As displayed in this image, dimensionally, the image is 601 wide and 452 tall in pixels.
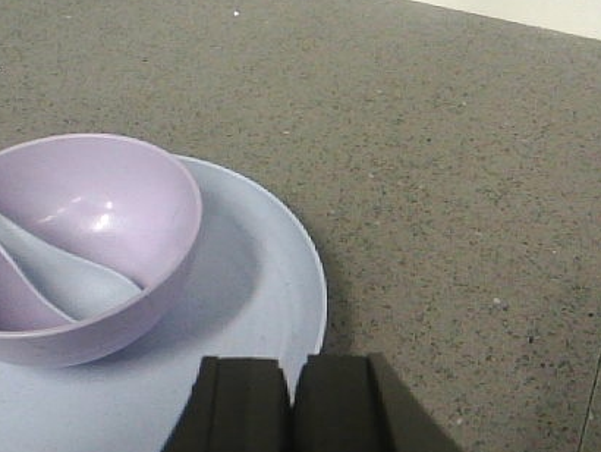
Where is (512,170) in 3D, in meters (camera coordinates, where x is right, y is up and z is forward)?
(0.134, 0.035, 0.463)

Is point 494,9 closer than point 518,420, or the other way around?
point 518,420

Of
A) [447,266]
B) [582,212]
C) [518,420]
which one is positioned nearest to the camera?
[518,420]

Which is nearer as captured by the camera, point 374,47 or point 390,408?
point 390,408

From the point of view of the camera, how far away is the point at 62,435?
320mm

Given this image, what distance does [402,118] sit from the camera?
0.504m

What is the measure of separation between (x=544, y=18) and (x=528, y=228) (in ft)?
0.806

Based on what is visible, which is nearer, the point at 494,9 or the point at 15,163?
the point at 15,163

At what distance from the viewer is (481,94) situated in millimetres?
527

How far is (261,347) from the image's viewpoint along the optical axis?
0.352 metres

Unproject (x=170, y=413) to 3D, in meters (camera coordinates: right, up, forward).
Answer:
(-0.058, -0.084, 0.328)

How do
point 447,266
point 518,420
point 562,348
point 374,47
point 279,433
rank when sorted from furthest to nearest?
point 374,47, point 447,266, point 562,348, point 518,420, point 279,433

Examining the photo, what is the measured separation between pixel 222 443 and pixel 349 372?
25mm

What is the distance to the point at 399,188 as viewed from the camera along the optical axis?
0.448 m

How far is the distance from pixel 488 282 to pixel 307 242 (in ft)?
0.337

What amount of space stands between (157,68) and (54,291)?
0.236 m

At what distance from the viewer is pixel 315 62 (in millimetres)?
556

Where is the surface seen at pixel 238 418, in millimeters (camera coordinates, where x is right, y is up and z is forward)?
(-8, -25, 95)

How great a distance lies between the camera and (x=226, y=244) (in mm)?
401

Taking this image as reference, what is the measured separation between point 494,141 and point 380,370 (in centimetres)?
40.2

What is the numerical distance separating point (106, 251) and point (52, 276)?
3.7cm

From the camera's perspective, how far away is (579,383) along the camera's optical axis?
35.0 cm

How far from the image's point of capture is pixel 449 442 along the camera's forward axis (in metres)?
0.091
